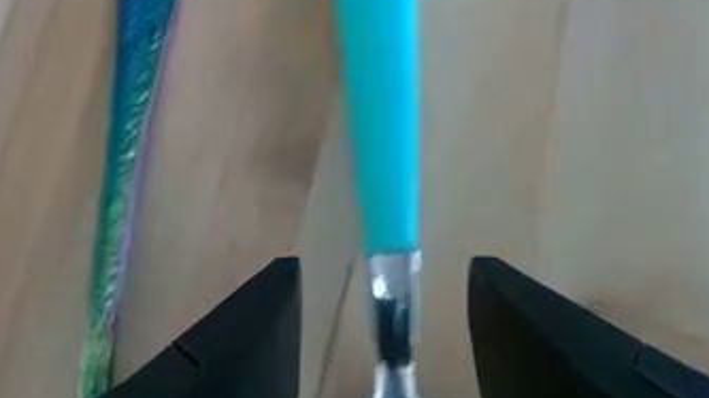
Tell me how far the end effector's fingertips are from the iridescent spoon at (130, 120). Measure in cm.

6.7

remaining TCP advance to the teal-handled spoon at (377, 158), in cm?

2.2

